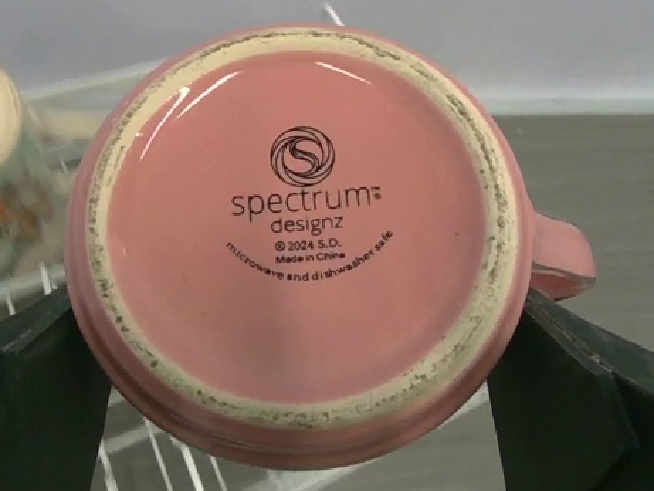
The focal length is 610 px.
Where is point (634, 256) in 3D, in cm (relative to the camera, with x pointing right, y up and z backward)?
(25.6, -0.8, -51.8)

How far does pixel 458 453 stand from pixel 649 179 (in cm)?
31.6

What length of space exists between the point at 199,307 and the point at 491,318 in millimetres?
49

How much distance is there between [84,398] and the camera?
12.0 cm

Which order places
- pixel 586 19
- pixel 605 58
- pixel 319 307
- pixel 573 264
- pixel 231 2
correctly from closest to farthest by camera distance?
pixel 319 307, pixel 573 264, pixel 231 2, pixel 586 19, pixel 605 58

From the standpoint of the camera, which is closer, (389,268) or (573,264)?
(389,268)

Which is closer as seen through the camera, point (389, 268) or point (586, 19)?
point (389, 268)

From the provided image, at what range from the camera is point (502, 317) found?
106 mm

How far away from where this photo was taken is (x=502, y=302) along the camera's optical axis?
0.11 m

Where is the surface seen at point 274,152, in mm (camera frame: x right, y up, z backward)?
(-10, 17, -113)

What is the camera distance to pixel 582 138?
56.5cm

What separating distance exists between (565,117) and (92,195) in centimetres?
54.9

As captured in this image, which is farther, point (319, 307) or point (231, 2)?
point (231, 2)

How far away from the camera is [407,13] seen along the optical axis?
1.519ft

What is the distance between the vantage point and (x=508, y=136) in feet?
1.80

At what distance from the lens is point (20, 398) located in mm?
93

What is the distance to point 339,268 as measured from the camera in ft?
0.35

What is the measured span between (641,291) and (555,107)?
0.616ft

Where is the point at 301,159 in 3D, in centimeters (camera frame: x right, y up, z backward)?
(-0.5, 1.6, -11.3)

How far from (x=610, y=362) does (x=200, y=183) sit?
0.237 ft

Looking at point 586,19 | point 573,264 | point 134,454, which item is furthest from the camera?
point 586,19

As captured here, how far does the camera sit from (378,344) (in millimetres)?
102

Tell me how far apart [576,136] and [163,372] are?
0.55 metres
